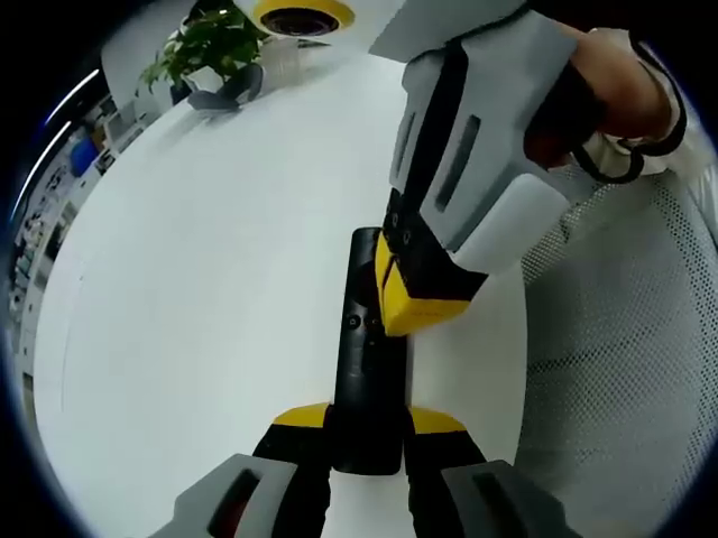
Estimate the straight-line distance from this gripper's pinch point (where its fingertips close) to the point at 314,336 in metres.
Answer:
0.04

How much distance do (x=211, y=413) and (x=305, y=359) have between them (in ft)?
0.26

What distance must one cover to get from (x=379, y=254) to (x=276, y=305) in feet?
0.26

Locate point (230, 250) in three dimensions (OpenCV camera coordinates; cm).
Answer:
(-11.3, -3.1, 16.7)

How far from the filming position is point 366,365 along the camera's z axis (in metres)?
0.12

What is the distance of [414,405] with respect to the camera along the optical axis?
123 mm

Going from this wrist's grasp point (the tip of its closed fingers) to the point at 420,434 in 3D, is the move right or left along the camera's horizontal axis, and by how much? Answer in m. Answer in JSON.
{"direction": "right", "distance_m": 0.022}

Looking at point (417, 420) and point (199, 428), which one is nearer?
point (417, 420)

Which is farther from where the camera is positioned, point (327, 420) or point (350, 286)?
point (350, 286)

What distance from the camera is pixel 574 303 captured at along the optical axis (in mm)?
149

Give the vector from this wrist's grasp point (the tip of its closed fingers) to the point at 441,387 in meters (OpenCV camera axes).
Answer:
(0.044, 0.007, 0.003)

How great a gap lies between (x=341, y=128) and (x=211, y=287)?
0.763 ft

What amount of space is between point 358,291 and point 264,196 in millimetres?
136

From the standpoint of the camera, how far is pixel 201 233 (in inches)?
6.93

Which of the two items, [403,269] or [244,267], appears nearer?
[403,269]

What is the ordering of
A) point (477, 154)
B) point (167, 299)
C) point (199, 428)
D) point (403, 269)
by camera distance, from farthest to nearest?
point (167, 299)
point (199, 428)
point (403, 269)
point (477, 154)

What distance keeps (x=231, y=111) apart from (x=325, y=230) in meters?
0.41

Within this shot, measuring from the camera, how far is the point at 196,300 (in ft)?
0.49

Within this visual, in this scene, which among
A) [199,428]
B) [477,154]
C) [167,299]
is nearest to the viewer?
[477,154]

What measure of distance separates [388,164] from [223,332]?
0.20 metres

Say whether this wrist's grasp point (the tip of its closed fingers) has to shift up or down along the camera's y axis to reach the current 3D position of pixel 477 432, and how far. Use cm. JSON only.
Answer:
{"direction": "down", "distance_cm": 3.6}

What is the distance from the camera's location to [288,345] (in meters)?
0.14

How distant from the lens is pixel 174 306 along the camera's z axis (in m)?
0.15

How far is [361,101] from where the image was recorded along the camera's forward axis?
11.30 inches

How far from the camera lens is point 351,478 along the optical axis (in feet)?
0.34

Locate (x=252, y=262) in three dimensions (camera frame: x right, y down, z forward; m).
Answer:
(-0.088, -0.019, 0.162)

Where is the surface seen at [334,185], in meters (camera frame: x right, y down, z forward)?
(-0.031, -0.091, 0.194)
